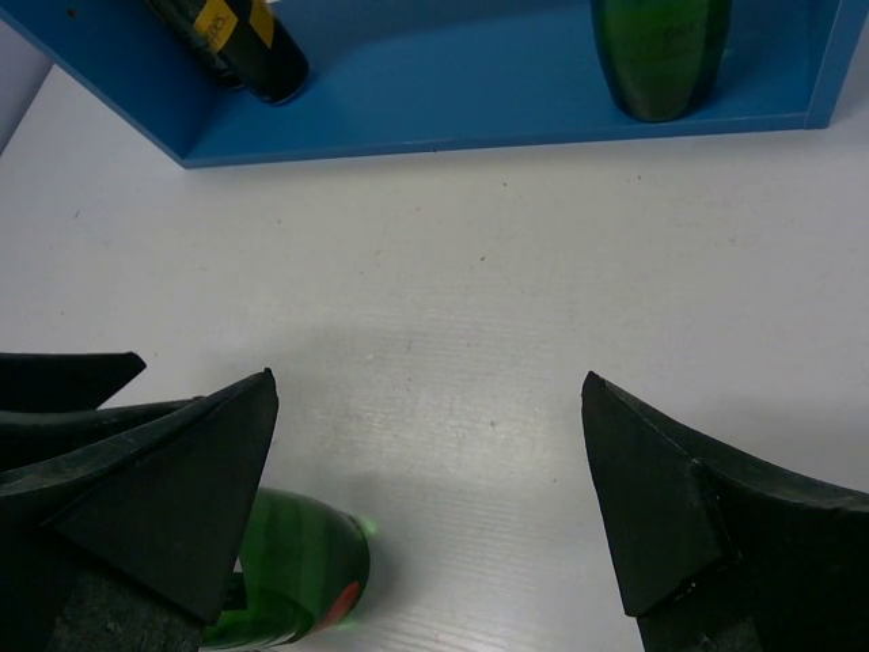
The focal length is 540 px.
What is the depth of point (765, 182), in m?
0.287
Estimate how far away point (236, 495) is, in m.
0.123
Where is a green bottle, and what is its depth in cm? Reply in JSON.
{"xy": [659, 46], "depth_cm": 26.9}
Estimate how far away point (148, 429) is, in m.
0.101
